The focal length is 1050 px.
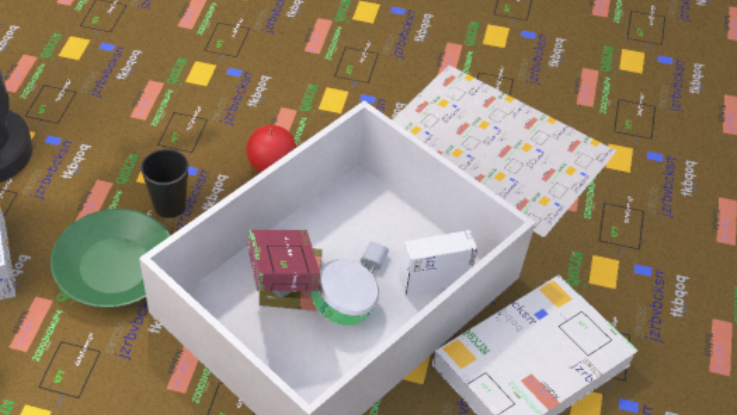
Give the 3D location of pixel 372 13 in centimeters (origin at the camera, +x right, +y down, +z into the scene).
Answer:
(0.5, -32.4, 177.9)

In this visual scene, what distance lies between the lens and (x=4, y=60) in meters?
1.656

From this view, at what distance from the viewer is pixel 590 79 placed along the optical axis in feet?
5.596

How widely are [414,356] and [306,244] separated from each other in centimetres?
19.5

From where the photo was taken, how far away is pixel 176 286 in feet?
4.105

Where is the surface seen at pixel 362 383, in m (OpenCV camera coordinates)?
(-0.007, 0.206, 1.225)

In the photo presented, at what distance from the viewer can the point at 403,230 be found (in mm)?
1481

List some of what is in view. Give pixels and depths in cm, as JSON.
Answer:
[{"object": "box", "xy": [282, 261], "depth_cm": 128.8}]

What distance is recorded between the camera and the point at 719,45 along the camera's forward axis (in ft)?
5.819

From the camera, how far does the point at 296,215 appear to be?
4.875 feet

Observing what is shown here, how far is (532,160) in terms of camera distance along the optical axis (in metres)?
1.586

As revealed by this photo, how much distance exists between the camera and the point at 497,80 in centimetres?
169.2
